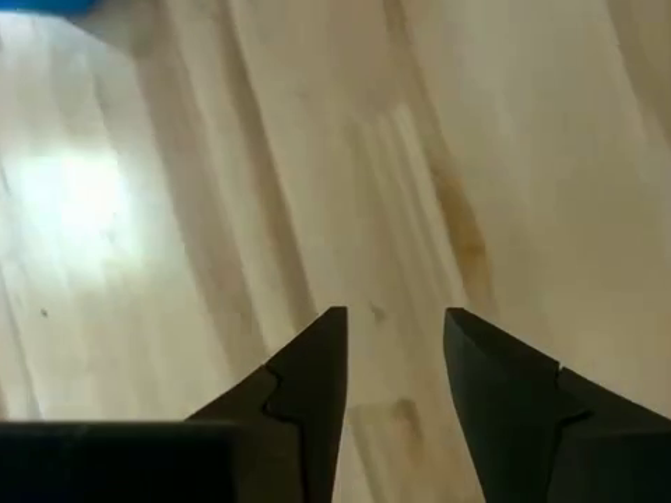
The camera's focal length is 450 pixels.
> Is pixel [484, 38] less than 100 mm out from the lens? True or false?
False
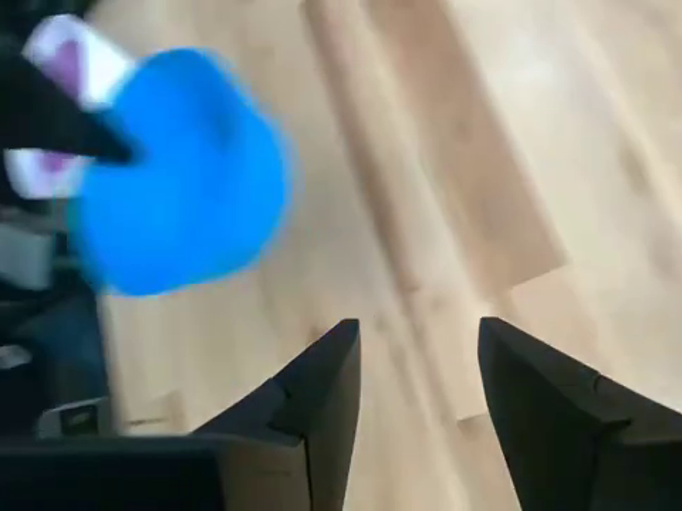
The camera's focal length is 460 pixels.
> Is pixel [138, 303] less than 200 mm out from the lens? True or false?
False
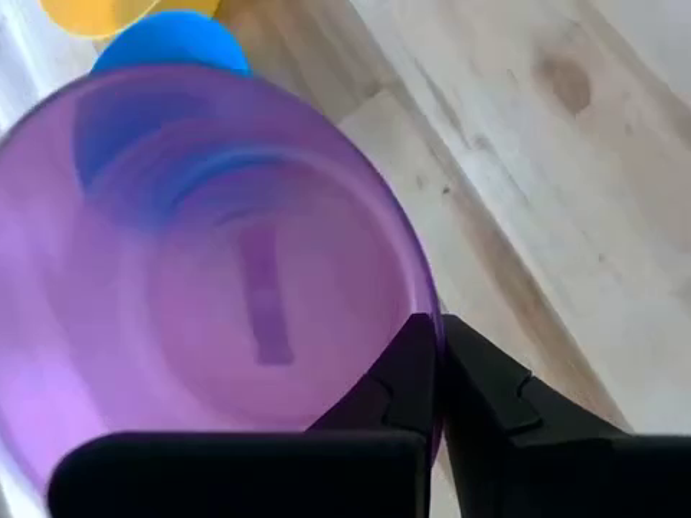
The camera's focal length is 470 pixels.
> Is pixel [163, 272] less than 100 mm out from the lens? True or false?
False
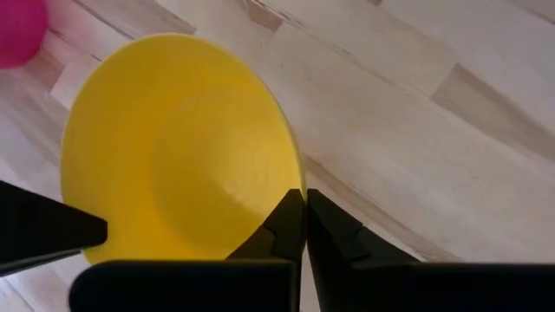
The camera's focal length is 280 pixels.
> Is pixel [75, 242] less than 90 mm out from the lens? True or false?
False
